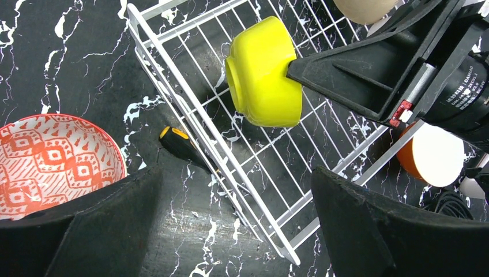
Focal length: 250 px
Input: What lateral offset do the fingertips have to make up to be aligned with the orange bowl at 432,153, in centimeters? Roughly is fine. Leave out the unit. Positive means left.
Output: -33
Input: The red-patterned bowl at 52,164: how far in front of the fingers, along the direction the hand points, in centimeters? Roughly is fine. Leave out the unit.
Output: 6
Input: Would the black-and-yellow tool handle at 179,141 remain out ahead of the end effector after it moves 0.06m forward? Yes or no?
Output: yes
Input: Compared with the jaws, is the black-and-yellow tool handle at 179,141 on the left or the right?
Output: left
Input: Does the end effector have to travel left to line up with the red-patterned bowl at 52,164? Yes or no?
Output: yes
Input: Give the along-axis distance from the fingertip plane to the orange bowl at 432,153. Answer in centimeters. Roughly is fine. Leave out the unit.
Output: 17
